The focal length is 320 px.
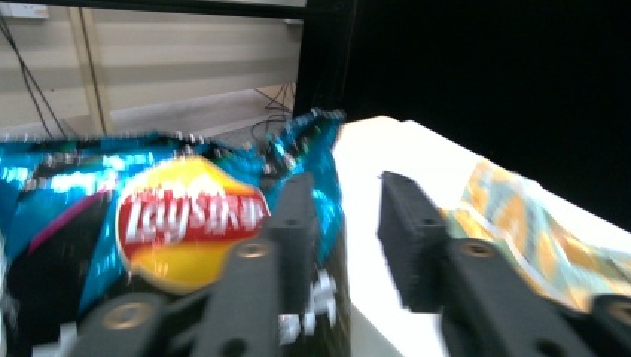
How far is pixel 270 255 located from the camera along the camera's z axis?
6.8 cm

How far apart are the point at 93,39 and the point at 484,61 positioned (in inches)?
55.66

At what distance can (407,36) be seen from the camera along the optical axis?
138.4cm

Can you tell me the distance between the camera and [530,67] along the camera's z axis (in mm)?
1106

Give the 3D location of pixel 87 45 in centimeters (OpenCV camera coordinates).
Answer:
(-78.9, -46.1, 110.9)

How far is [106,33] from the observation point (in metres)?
1.134

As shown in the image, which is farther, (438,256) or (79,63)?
(79,63)

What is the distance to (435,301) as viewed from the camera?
0.253ft

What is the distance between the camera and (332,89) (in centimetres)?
152.4

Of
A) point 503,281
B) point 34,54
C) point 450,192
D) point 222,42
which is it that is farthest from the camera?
point 222,42

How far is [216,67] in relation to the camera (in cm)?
155.8

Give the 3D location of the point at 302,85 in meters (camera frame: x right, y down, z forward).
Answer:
(-0.051, -0.422, 1.470)

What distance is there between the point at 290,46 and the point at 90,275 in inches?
76.33

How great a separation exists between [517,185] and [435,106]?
1.224 m

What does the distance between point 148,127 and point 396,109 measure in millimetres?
1152

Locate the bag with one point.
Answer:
[149,214]

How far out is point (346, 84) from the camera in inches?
60.76

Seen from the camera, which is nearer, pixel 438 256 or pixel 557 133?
pixel 438 256
